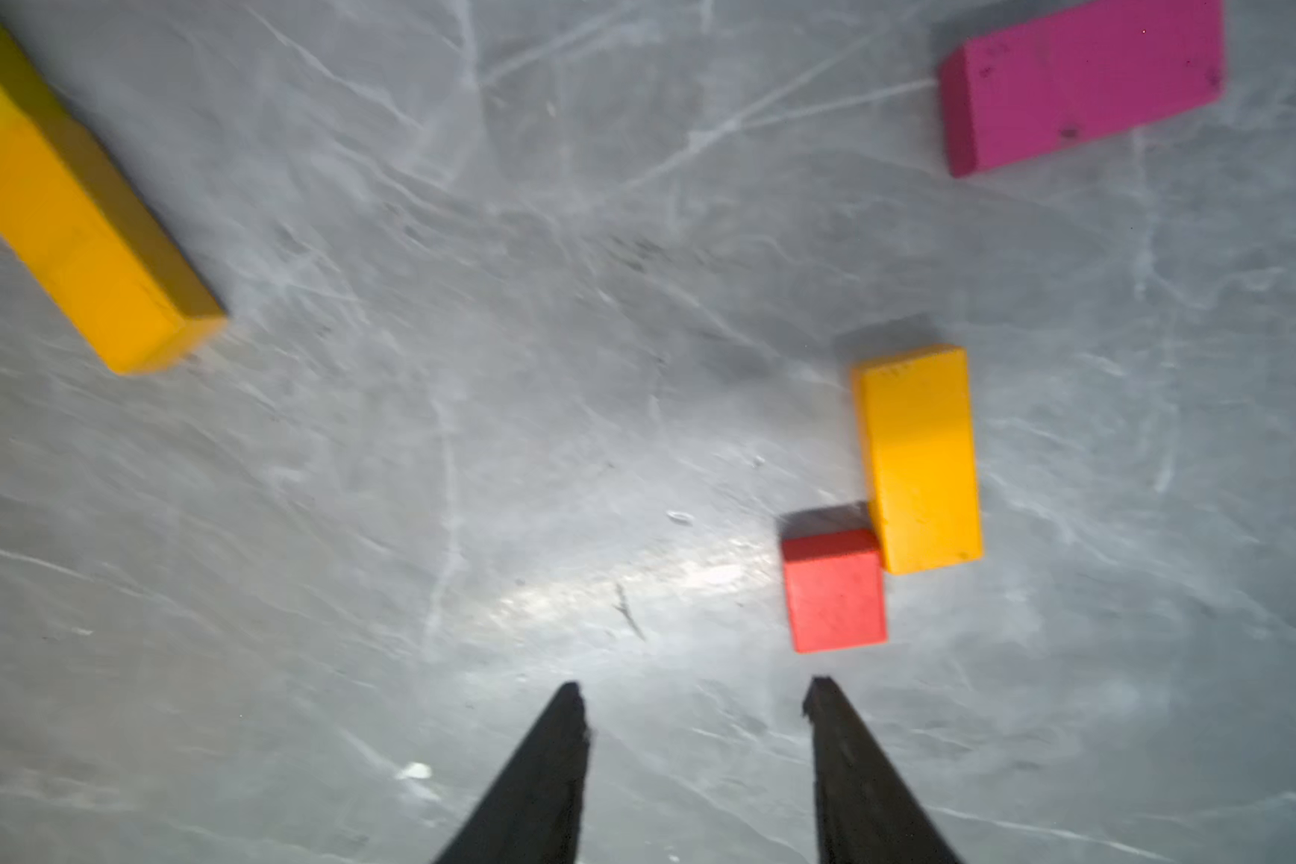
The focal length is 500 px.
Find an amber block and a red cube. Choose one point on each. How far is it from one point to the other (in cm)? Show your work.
Amber block: at (919, 458), depth ~ 14.5 cm
Red cube: at (833, 592), depth ~ 15.6 cm
Difference in the image plane ~ 4.5 cm
Depth difference = 15.6 - 14.5 = 1.1 cm
Total distance = sqrt(difference in the image plane**2 + depth difference**2) = sqrt(4.5**2 + 1.1**2) = 4.6 cm
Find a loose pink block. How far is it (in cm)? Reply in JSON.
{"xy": [1080, 81], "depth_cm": 12.4}
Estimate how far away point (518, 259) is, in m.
0.151
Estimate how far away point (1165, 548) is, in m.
0.163
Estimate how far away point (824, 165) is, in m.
0.143
